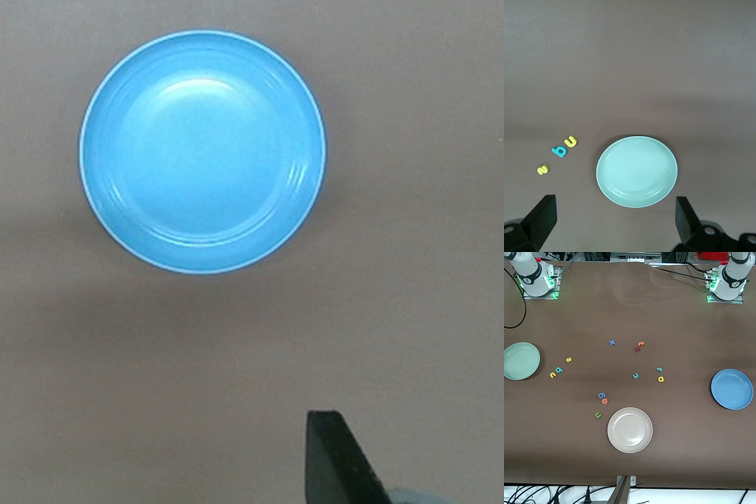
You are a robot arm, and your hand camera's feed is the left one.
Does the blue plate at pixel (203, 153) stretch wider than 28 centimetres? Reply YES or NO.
NO

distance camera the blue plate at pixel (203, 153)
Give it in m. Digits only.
0.559

